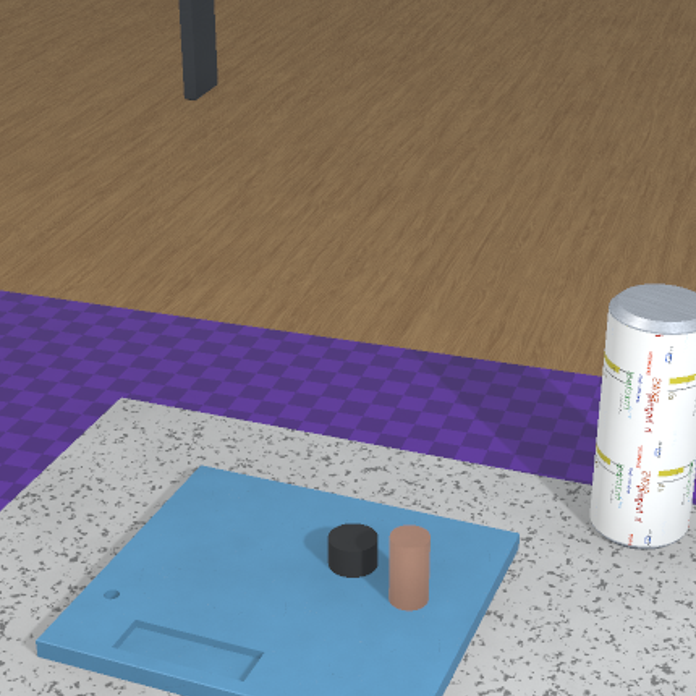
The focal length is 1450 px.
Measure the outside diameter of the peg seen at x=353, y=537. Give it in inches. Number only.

1

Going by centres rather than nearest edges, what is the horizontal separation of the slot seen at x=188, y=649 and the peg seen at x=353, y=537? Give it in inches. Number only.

4

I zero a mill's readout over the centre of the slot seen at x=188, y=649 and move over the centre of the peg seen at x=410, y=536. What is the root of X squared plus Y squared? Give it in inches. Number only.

4

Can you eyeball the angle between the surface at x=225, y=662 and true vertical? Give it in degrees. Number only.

90

